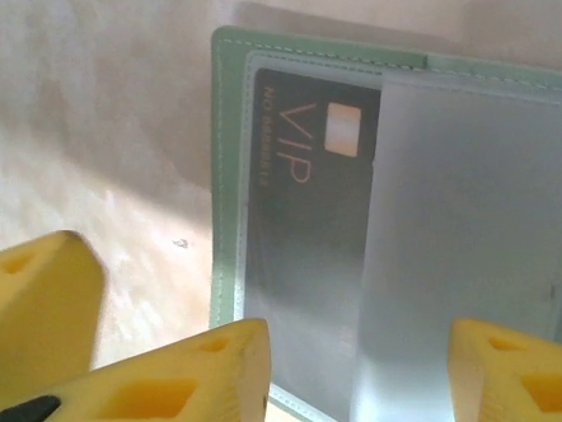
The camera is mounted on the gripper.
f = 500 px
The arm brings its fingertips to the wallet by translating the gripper 1.0cm right, 2.1cm up and 2.2cm forward.
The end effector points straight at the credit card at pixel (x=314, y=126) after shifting 1.0cm left and 2.8cm up.
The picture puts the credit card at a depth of 11.6cm.
